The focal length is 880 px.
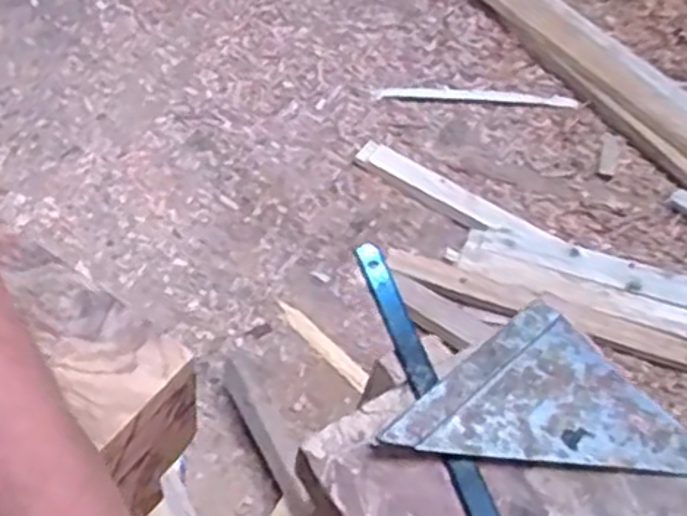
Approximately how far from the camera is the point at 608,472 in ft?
1.751

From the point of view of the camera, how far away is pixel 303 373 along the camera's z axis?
1.240m

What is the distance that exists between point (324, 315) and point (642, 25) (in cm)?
85.5

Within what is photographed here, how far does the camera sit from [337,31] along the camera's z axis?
168.3cm

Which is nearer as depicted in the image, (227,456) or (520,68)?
(227,456)

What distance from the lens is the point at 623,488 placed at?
533 millimetres

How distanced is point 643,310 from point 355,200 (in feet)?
1.567

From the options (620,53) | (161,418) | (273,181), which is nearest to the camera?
(161,418)

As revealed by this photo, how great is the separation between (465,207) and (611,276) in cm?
25.2

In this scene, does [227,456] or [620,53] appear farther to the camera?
[620,53]

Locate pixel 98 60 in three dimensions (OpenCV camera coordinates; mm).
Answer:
(-424, -342, 1547)

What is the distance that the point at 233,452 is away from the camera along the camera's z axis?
46.14 inches

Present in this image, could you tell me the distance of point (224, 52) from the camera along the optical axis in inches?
63.32

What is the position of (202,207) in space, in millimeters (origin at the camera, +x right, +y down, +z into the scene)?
(-221, -79, 1397)

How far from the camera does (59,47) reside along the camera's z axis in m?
1.575

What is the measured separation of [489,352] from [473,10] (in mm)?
1246

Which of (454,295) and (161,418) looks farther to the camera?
(454,295)

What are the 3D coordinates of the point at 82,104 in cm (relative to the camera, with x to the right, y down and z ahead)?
(-43.4, -25.5, 148.6)

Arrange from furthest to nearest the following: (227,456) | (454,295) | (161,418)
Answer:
1. (454,295)
2. (227,456)
3. (161,418)

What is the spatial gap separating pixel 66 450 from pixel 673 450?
395 mm

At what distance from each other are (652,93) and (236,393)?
2.965 ft

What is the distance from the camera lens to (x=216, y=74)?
158.1 cm

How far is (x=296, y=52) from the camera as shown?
1619mm
